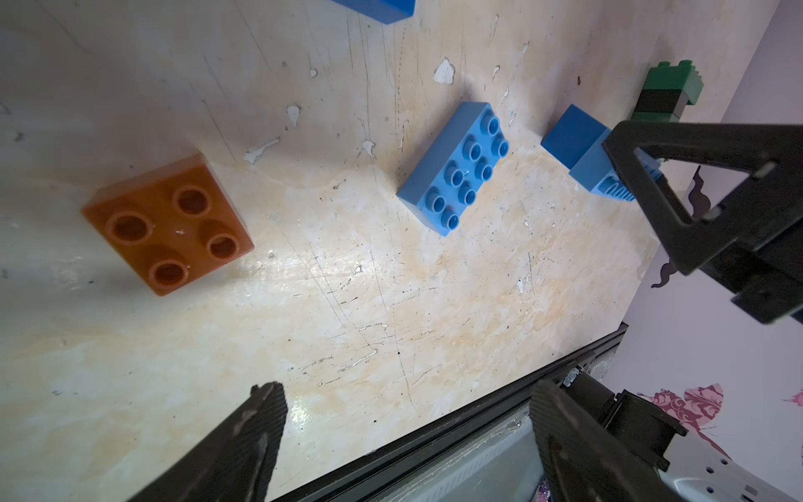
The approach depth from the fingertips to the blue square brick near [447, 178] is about three inches.
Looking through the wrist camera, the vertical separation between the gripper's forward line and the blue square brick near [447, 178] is two inches up.
